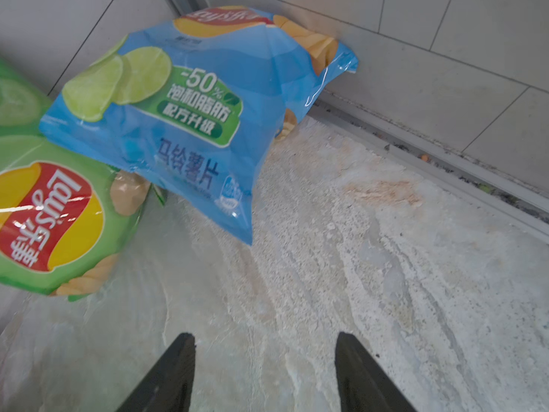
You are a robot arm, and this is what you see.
The blue lime bag at (181, 106), relative to the gripper: left side or right side?

Left

in the cam frame, jaws up or down toward the blue lime bag at (181, 106)

Up

In the direction the fingers point, how far is the blue lime bag at (181, 106) ahead of the jaws, in centimetres? A rough figure will do.

9 cm

